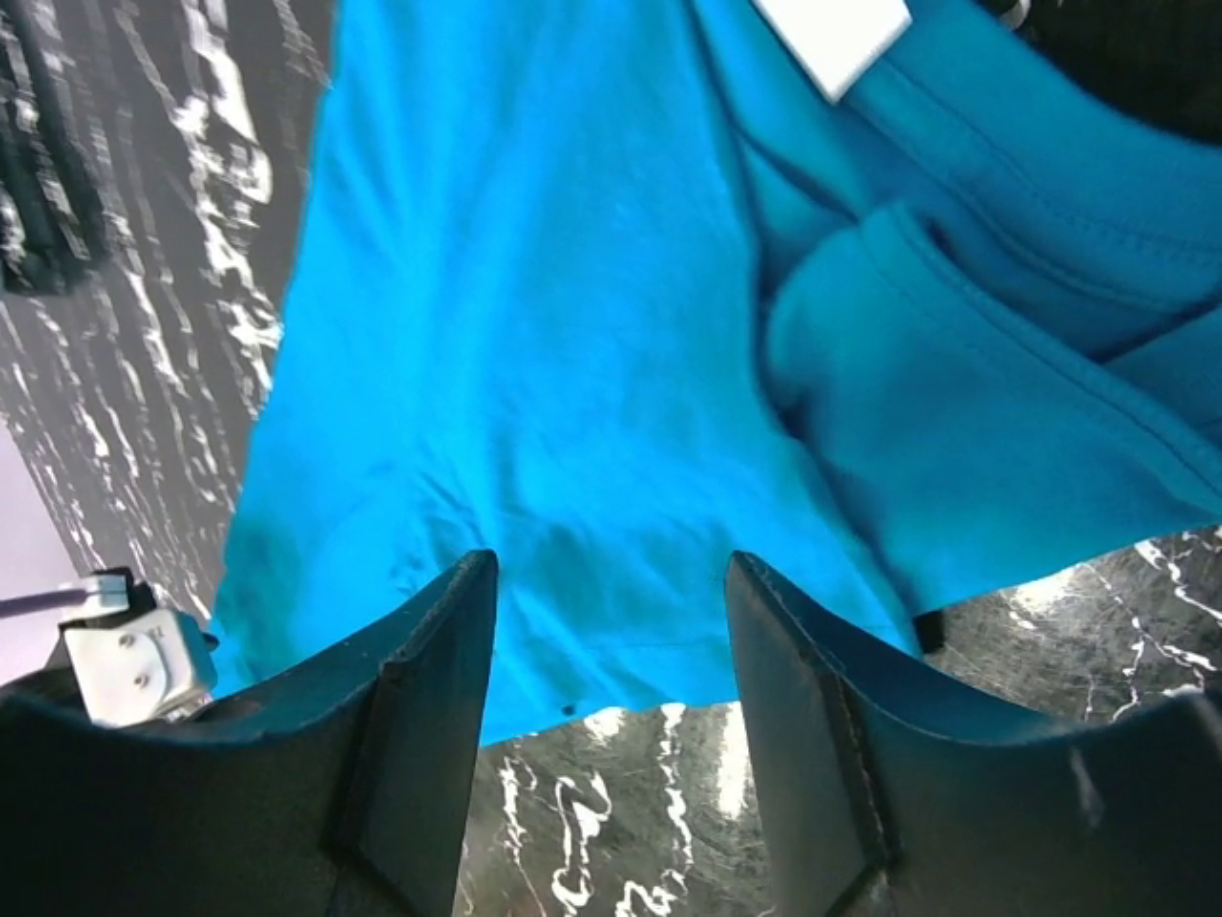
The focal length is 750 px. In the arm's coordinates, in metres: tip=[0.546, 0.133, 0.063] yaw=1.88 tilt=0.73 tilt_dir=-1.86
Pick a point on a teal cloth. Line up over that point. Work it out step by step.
Teal cloth: pixel (642, 310)
Going straight down, the gripper lands at: (720, 477)
Offset right in the picture ≈ -0.024 m
Offset up in the picture ≈ 0.037 m
Picture right, in the arm's axes = (cos(yaw), sin(yaw)) = (cos(1.88), sin(1.88)) = (-0.304, 0.953)
Picture up, in the arm's axes = (-sin(yaw), cos(yaw)) = (-0.953, -0.304)
Move = offset right × picture right + offset up × picture up = -0.024 × (-0.304, 0.953) + 0.037 × (-0.953, -0.304) = (-0.028, -0.034) m
Goal = tip + move = (0.546, 0.133) + (-0.028, -0.034) = (0.518, 0.099) m
Length of the move = √((-0.028)² + (-0.034)²) = 0.044 m
Lined up already (within 0.02 m)? 0.044 ≥ 0.02, so no
